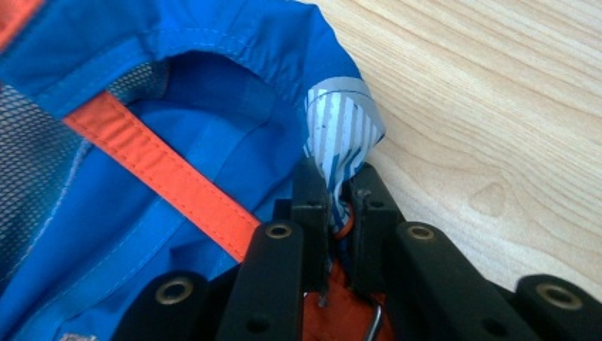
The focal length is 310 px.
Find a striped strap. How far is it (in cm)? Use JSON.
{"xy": [341, 138], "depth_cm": 9.1}
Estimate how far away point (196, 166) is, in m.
0.093
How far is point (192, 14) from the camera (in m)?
0.093
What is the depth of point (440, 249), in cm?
6.3
